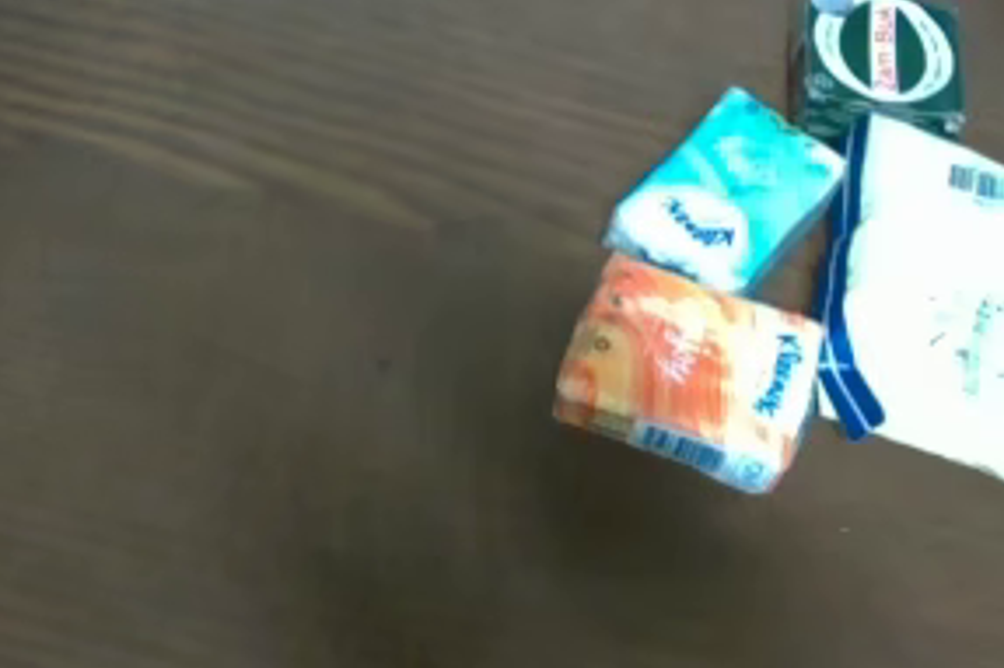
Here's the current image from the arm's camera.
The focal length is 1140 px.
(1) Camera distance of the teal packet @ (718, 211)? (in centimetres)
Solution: Approx. 37.1 centimetres.
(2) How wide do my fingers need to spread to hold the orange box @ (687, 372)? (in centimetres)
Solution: Approx. 5.2 centimetres.
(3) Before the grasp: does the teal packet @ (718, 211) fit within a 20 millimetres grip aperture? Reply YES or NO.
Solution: NO.
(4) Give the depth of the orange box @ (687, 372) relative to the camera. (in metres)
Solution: Approx. 0.345 metres.
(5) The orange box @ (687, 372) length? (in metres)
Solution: Approx. 0.074 metres.
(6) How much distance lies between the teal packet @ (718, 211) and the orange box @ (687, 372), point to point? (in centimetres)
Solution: Approx. 6.0 centimetres.
